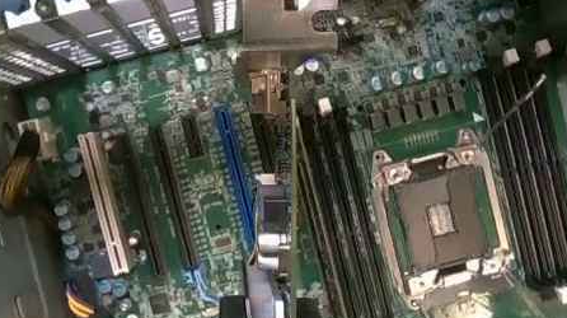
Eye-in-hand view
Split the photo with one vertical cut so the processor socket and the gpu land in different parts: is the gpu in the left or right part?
left
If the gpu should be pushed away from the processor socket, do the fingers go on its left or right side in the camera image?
right
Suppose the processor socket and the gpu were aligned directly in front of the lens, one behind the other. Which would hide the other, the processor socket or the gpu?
the gpu
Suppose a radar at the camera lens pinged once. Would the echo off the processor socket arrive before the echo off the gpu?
no
